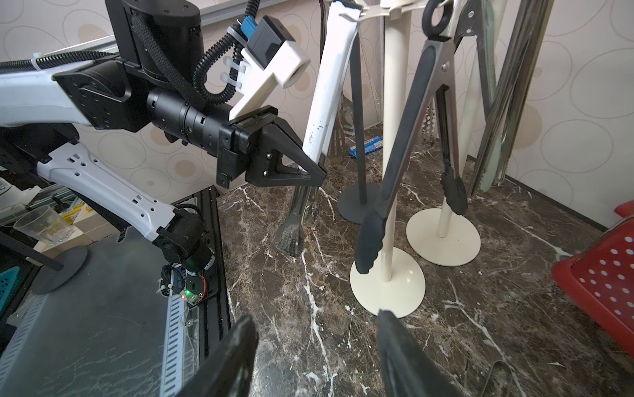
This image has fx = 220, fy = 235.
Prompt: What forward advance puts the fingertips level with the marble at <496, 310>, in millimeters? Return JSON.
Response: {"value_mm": 188}

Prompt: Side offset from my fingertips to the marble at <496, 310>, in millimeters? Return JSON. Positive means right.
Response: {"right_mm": 295}

